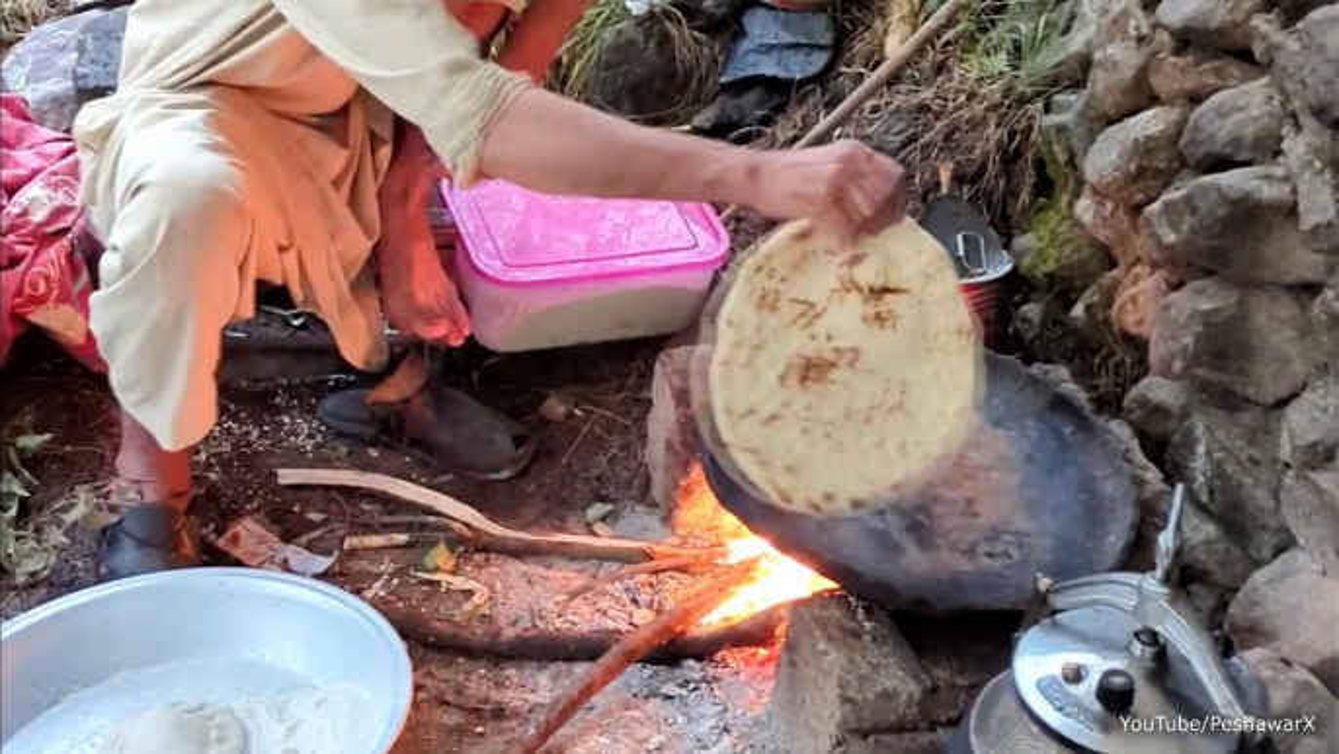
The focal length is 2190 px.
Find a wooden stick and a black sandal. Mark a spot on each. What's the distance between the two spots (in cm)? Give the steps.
Wooden stick: pixel (483, 524), depth ≈ 268.2 cm
Black sandal: pixel (436, 430), depth ≈ 280.0 cm
Difference in the image plane ≈ 13.2 cm
Depth difference = 280.0 - 268.2 = 11.8 cm
Distance = √(difference in the image plane² + depth difference²) = √(13.2² + 11.8²) = 17.7 cm
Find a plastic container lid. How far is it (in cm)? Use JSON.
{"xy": [580, 235], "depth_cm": 282.5}
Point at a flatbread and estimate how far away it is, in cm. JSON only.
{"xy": [846, 368], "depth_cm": 215.4}
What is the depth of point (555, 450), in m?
2.86
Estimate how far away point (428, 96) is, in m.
2.10
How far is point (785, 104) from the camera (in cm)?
324.5
